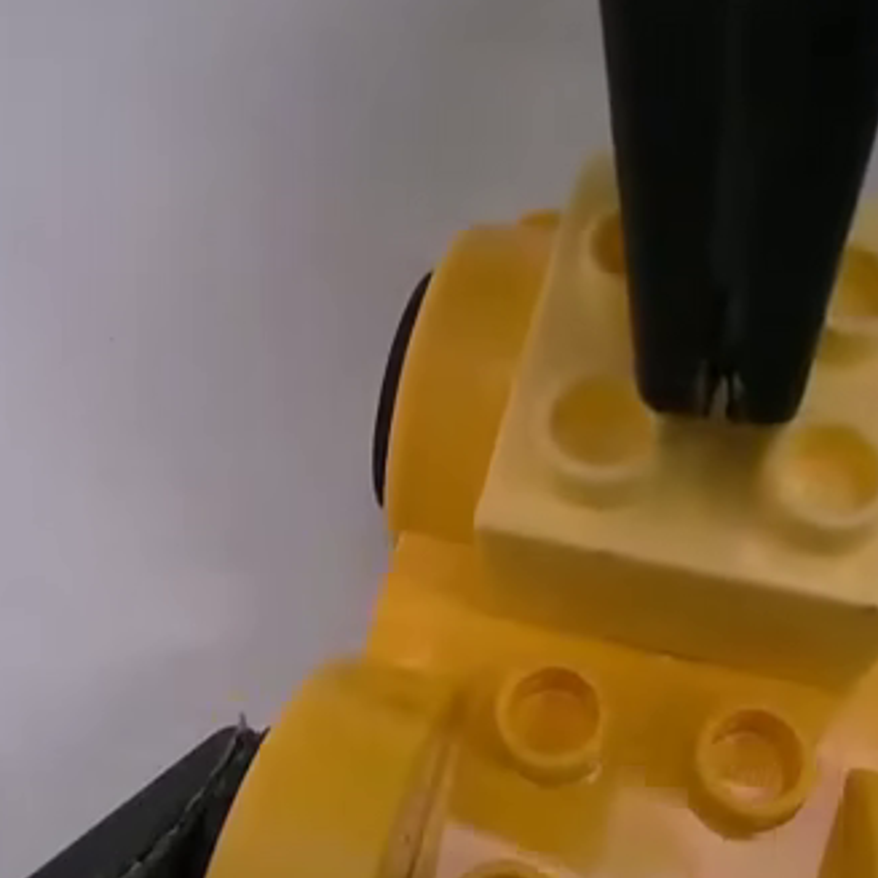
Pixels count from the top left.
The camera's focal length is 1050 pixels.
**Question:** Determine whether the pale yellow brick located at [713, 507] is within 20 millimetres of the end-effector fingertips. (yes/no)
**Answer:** no

